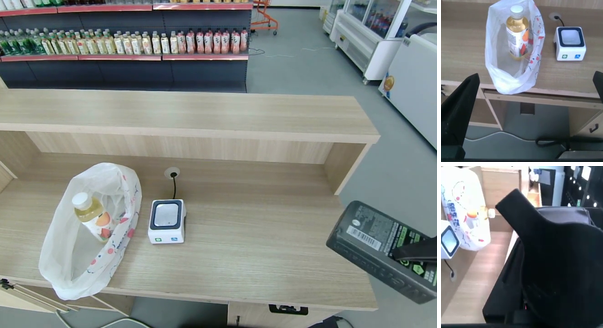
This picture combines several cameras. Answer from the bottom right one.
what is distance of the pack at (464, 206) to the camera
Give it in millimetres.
592 mm
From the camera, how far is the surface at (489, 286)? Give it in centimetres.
72.5 cm
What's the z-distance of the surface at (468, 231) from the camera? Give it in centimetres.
64.5 cm
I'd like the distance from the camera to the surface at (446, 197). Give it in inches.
22.1 in
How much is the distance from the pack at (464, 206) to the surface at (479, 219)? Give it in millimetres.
90 mm
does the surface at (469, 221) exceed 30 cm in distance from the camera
yes
